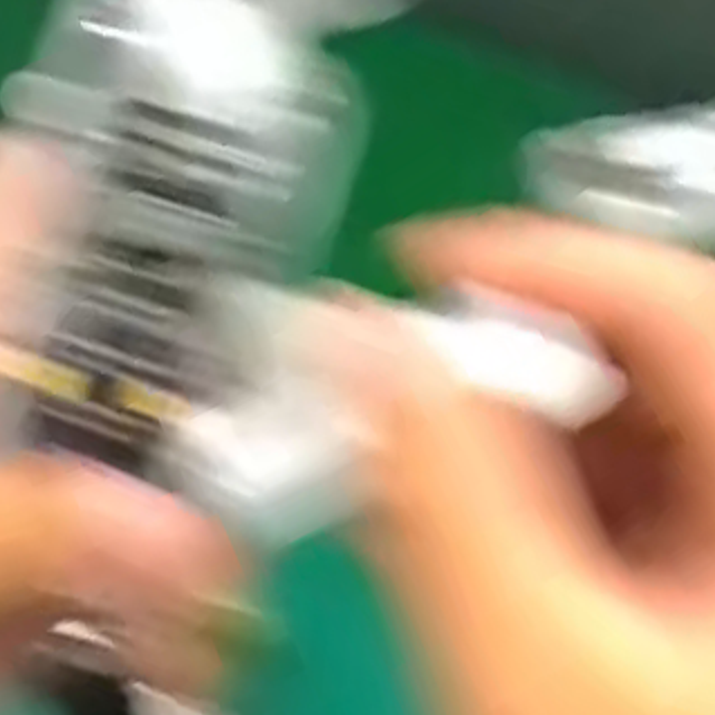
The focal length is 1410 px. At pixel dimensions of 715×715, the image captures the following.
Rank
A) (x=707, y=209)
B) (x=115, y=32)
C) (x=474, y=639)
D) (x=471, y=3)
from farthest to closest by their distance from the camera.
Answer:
(x=471, y=3) > (x=707, y=209) > (x=115, y=32) > (x=474, y=639)

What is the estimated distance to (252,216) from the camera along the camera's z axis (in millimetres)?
257

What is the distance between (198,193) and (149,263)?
1.7 cm

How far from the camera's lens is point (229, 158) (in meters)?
0.255

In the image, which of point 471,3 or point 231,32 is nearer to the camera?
point 231,32

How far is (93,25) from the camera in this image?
0.251m

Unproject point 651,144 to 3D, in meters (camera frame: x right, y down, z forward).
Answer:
(0.105, -0.076, 0.501)

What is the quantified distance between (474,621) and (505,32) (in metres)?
0.487

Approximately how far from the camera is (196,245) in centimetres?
25.9

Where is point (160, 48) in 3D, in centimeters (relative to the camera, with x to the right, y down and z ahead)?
(-3.6, -5.7, 25.5)

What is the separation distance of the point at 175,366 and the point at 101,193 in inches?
1.39

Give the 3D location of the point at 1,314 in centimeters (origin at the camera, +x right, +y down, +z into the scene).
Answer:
(-6.5, -0.8, 25.7)

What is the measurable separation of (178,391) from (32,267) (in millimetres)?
35

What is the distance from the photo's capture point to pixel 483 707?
0.171 meters

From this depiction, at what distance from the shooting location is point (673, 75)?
66.6 centimetres

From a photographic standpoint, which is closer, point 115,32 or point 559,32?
point 115,32

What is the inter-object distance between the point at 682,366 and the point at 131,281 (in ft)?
0.369

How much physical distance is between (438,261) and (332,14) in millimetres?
74

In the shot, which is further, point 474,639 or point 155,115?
point 155,115

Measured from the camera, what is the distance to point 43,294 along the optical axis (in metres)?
0.256

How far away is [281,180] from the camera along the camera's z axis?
0.257 m

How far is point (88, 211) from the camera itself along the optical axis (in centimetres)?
25.3

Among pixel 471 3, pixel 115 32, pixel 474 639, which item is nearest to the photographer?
pixel 474 639
